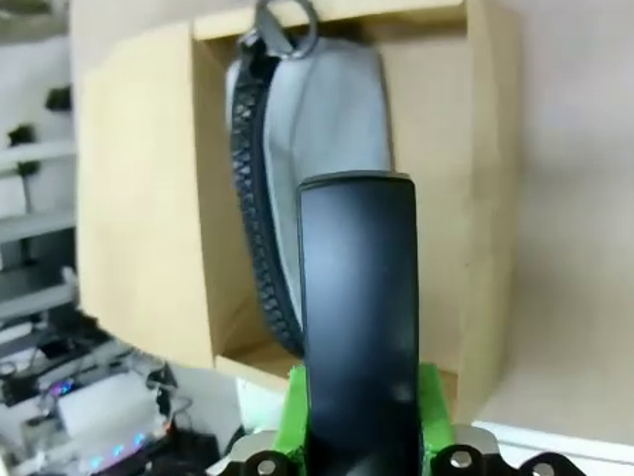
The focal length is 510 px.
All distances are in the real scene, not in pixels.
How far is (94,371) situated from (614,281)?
216.3 centimetres

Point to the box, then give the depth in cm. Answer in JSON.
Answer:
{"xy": [490, 206], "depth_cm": 23.6}

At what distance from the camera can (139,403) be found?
208.7 cm

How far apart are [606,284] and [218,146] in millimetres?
262

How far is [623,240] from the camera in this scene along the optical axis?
10.35 inches

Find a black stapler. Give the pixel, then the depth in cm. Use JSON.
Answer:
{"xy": [357, 305], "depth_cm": 11.6}

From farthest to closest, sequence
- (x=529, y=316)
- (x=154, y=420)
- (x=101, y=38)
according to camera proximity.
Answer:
(x=154, y=420) → (x=101, y=38) → (x=529, y=316)

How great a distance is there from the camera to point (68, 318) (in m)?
2.056

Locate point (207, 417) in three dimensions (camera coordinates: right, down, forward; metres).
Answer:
(-0.462, 0.739, 2.031)

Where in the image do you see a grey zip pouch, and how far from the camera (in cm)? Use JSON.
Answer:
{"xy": [327, 121], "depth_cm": 29.5}

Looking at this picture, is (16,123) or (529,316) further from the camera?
(16,123)

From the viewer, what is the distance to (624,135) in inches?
9.91

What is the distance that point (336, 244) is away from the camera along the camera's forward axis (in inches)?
4.59

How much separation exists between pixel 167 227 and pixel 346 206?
0.874ft

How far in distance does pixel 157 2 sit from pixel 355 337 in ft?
1.465

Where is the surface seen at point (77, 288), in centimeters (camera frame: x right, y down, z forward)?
(-93.8, 18.4, 186.7)

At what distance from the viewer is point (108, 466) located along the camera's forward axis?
1.801 metres

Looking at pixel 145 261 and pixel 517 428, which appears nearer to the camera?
pixel 517 428

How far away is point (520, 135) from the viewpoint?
0.925 ft

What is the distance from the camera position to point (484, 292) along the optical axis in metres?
0.252
